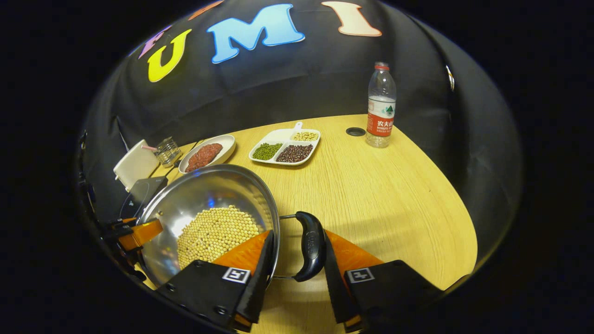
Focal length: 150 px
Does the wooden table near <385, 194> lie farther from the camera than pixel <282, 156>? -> no
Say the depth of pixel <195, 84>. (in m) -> 0.410 m
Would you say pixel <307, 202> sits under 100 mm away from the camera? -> no
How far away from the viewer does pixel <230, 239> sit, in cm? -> 18.0 cm
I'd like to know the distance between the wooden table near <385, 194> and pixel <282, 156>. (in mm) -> 229 mm
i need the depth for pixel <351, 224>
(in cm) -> 18.8 cm
